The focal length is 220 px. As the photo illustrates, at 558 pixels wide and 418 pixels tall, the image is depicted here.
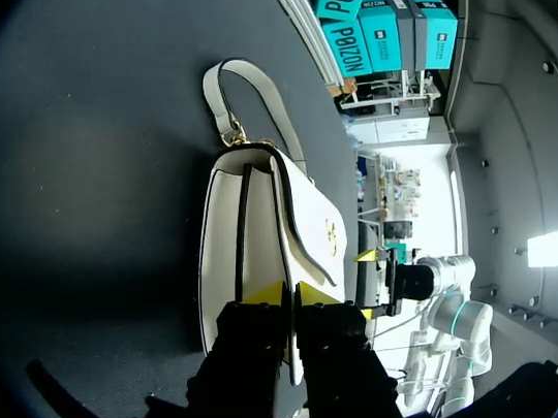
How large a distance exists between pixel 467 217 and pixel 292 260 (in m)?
5.340

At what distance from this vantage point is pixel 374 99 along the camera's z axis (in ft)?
10.973

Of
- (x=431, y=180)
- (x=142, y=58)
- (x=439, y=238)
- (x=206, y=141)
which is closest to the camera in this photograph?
(x=142, y=58)

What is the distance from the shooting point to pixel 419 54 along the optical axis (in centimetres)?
64.8

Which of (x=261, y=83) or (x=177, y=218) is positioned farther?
(x=261, y=83)

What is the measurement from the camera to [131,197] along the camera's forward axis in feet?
0.307

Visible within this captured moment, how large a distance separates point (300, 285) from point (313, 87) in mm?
398

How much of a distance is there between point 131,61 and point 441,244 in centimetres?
558.2

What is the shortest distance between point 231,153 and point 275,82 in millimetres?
168

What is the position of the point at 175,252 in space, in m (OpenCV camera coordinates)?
(-0.061, 0.025, 0.116)

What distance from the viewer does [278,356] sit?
6.2cm

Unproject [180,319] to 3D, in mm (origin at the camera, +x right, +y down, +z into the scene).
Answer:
(-61, 67, 112)

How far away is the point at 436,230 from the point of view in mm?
4157

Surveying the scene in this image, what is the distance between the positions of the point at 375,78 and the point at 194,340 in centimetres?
390.1

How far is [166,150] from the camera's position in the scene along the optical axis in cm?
11.3

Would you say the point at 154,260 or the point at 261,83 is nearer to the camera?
the point at 154,260

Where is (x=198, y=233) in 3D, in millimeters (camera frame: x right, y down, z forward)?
(-51, 16, 132)

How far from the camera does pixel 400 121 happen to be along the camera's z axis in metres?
3.677

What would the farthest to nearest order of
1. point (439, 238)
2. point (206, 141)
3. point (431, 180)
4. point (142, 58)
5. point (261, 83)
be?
point (431, 180)
point (439, 238)
point (261, 83)
point (206, 141)
point (142, 58)

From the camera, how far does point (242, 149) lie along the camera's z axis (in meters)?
0.125

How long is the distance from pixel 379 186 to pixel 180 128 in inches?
204.52

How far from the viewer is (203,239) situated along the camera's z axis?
126mm
